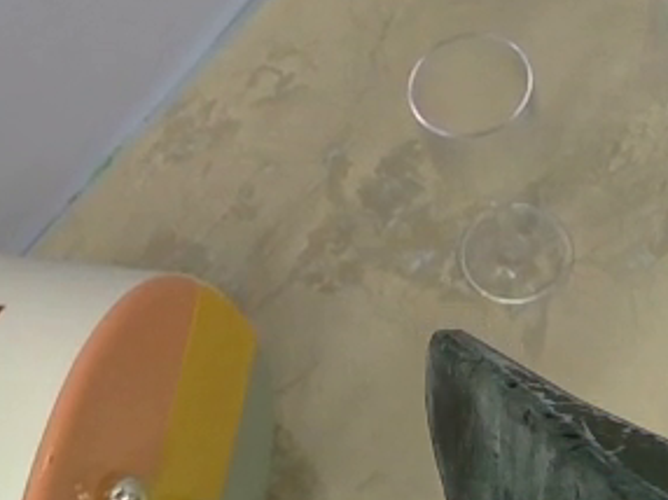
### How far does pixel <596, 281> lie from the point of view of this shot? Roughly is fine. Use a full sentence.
The range from the camera to pixel <596, 281> is 0.58m.

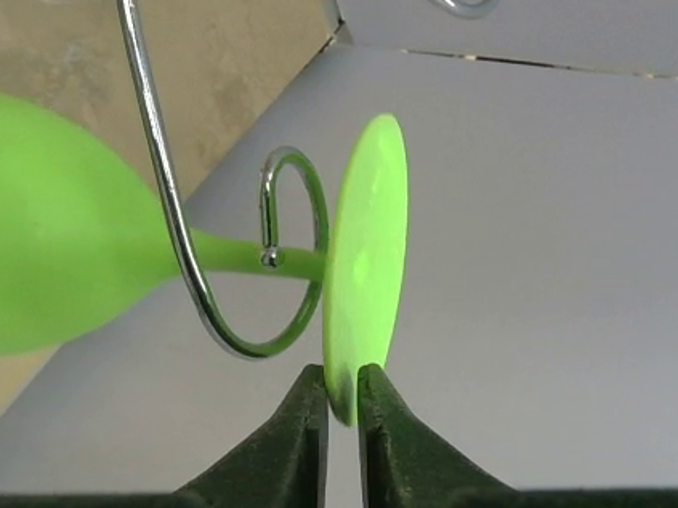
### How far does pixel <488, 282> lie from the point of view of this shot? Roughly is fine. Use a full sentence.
The range from the camera to pixel <488, 282> is 0.47m.

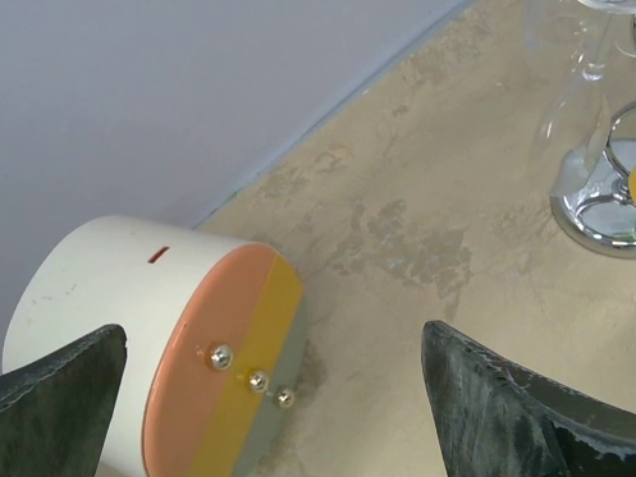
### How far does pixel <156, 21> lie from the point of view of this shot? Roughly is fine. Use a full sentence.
The range from the camera to pixel <156, 21> is 0.53m.

